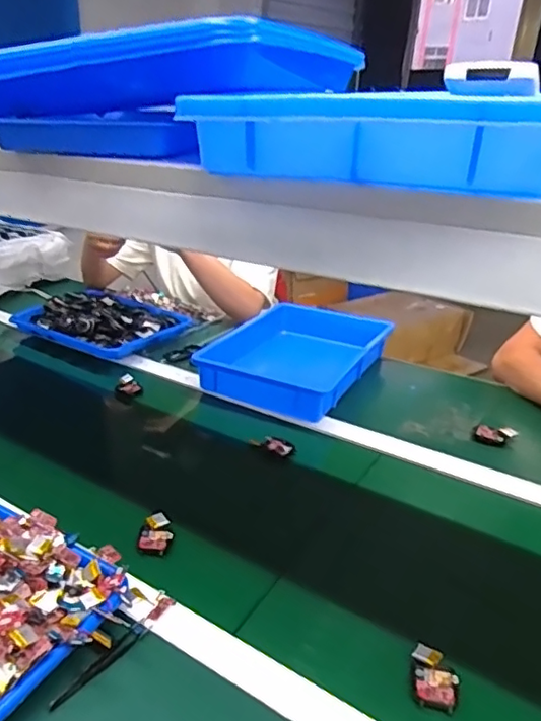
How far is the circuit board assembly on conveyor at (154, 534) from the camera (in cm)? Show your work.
Edges: (157, 511), (157, 556)
True span across the view ≈ 5.2 cm
Span in the image = 556 − 511 = 45 px
Focal length ≈ 590 px
Depth = focal length × true span ÷ span in the image = 590 × 5.2 ÷ 45 = 68.2 cm
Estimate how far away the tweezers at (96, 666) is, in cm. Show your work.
Edges: (54, 711), (142, 625)
True span across the view ≈ 11.2 cm
Span in the image = √((142 − 54)² + (711 − 625)²) = 123 px
Depth = focal length × true span ÷ span in the image = 590 × 11.2 ÷ 123 = 53.7 cm
